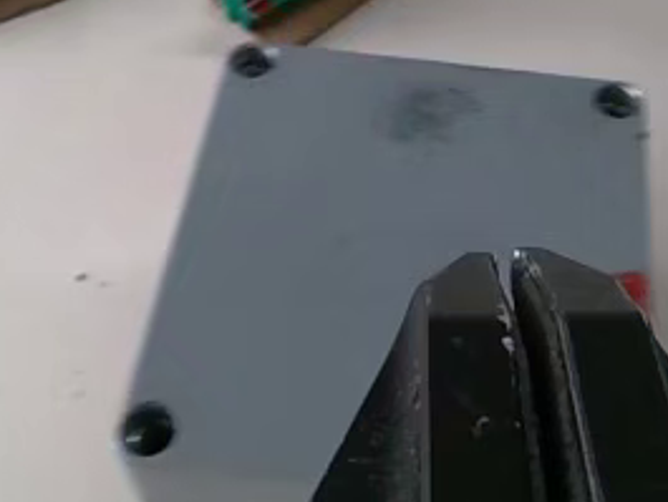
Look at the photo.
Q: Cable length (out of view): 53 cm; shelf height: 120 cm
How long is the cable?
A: The cable is 53 cm long.
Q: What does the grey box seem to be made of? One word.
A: Plastic
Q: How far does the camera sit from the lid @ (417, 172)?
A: 6.2 in
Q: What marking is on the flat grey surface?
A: There is a dark, blurry smudge near its top edge.
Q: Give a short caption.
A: Closed gripper over a grey box
